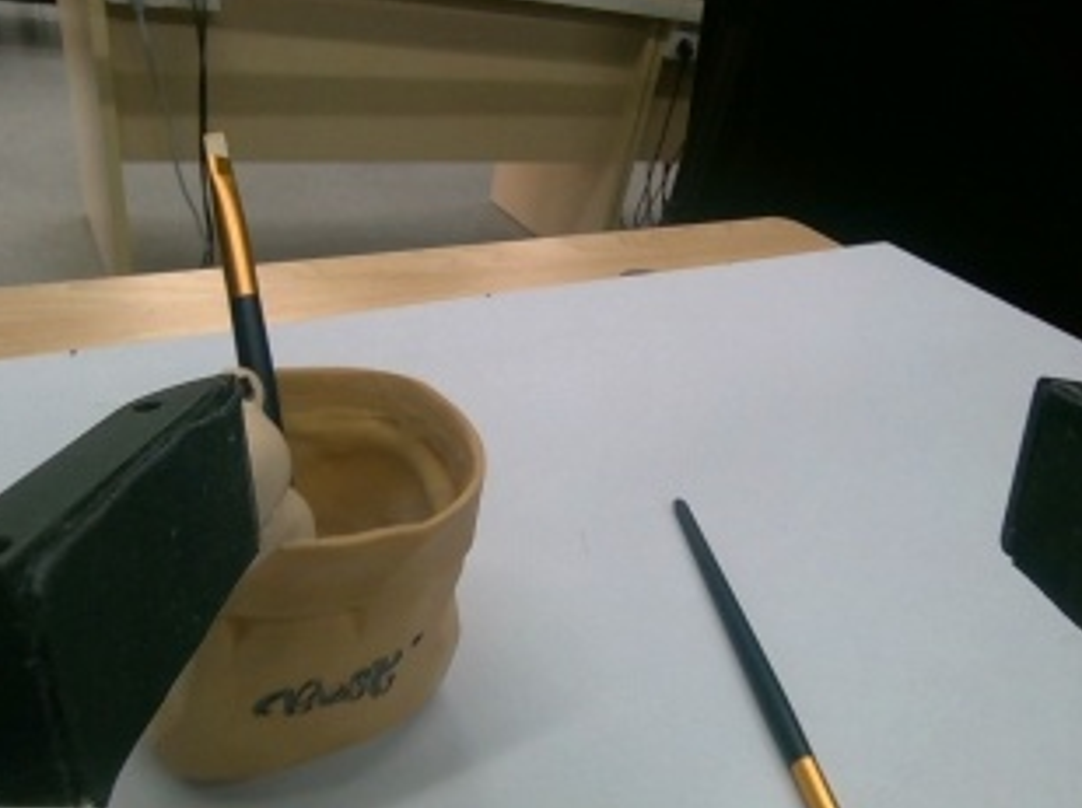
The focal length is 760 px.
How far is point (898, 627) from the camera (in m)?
0.27
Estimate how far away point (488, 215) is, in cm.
234.9
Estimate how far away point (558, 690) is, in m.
0.22
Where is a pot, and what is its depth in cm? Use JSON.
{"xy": [334, 617], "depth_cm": 16.1}
